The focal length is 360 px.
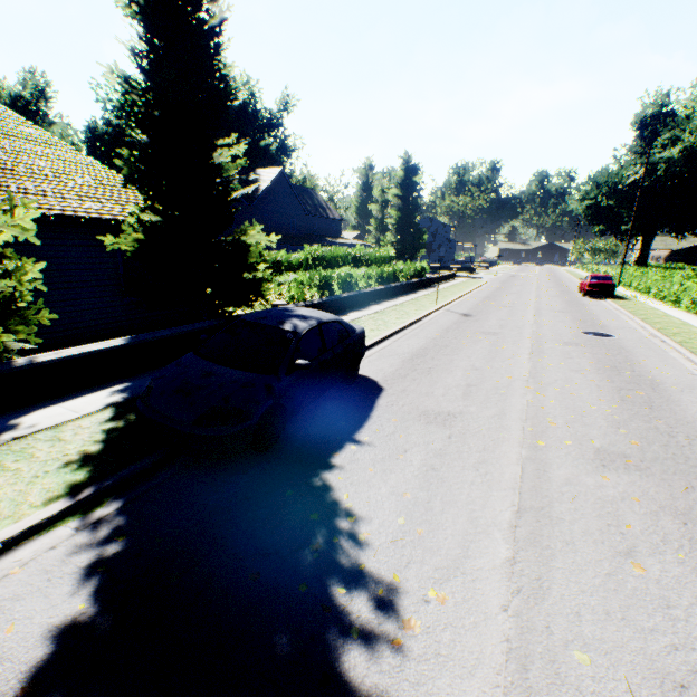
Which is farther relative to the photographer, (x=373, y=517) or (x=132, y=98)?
(x=132, y=98)

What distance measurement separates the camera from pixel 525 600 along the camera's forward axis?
123 inches

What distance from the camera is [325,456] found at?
519 cm

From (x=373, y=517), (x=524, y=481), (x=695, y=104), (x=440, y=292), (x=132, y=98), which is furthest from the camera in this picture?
(x=695, y=104)

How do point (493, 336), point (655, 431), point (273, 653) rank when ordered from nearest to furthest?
point (273, 653) → point (655, 431) → point (493, 336)

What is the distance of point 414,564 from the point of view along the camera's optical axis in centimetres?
345

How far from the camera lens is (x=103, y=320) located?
11102mm

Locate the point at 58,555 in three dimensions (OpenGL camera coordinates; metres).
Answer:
(-2.77, -1.98, -3.44)

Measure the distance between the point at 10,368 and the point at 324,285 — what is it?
11175 millimetres

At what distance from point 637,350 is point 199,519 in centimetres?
1379

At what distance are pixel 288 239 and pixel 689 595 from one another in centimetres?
4090

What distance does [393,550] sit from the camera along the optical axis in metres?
3.61

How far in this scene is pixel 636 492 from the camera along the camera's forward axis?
462 cm

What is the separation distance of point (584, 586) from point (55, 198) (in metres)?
13.6

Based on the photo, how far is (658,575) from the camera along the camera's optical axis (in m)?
3.41

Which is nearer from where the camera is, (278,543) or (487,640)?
(487,640)

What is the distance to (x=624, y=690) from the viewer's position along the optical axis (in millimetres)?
2499

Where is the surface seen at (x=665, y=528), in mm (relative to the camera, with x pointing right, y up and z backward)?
(3562, -2028, -4003)

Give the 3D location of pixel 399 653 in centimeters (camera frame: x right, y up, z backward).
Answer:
(38, -229, -268)

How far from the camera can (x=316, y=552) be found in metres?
3.55

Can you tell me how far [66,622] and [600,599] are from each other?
14.7 feet

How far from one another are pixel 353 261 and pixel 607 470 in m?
22.5
